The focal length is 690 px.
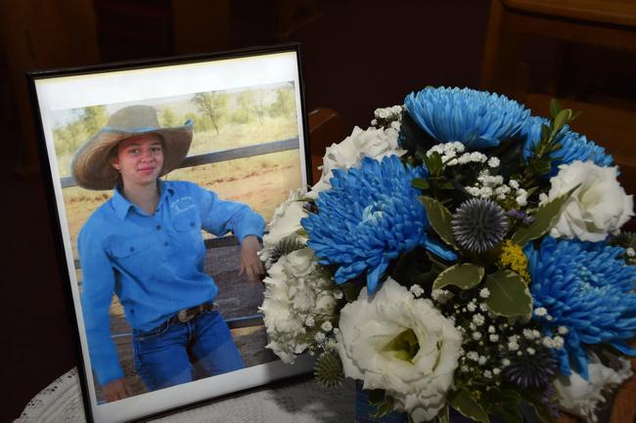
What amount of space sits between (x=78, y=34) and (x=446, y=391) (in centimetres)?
163

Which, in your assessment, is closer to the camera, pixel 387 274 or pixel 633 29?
pixel 387 274

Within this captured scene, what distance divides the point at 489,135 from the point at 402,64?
247 cm

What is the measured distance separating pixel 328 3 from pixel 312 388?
3164mm

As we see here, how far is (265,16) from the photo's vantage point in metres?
3.46

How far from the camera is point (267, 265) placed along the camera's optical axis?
75cm

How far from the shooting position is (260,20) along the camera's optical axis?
340 cm

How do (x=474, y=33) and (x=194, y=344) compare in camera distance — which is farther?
(x=474, y=33)

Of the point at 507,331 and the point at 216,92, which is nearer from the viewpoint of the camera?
the point at 507,331

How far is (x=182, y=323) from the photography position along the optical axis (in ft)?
2.67

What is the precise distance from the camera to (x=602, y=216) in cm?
57

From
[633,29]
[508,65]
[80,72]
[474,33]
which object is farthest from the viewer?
[474,33]

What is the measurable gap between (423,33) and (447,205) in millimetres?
2904

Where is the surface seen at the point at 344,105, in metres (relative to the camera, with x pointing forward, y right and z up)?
(2.68, 0.10, 0.41)

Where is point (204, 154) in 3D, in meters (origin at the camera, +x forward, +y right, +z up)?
(0.81, -0.13, 0.07)

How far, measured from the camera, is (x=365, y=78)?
2912mm

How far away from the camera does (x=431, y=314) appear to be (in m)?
0.57

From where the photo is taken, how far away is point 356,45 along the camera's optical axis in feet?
10.6

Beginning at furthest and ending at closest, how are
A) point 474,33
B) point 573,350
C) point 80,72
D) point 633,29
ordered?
point 474,33 → point 633,29 → point 80,72 → point 573,350

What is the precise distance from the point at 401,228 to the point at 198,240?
0.31 metres

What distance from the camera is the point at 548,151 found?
629mm

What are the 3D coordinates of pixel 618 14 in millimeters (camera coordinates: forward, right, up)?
(1146, 498, 327)

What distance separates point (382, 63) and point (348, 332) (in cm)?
257
